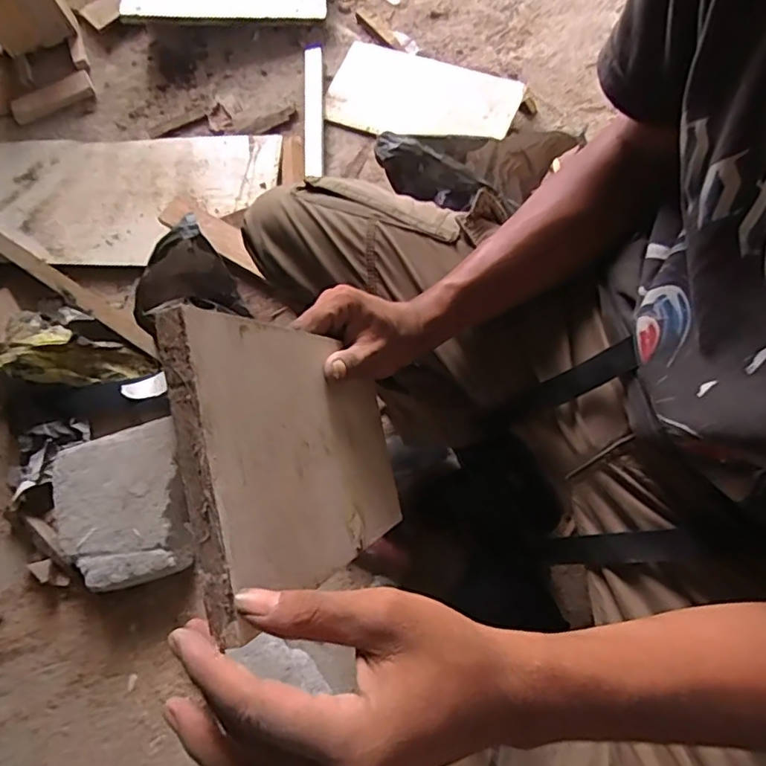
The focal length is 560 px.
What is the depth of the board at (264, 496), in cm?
35.8
